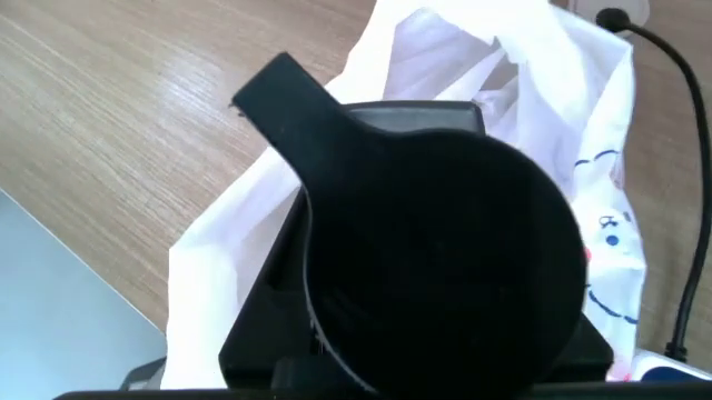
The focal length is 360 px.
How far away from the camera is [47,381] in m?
0.976

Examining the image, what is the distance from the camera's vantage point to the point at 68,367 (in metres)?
0.981

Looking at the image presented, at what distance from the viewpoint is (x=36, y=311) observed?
1.011 m

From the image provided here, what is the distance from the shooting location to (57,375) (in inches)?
38.52

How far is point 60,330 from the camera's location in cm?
100.1

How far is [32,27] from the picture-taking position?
0.329 metres

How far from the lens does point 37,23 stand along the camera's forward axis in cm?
33.0

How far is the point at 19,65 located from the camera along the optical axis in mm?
321

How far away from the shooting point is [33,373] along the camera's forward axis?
981mm
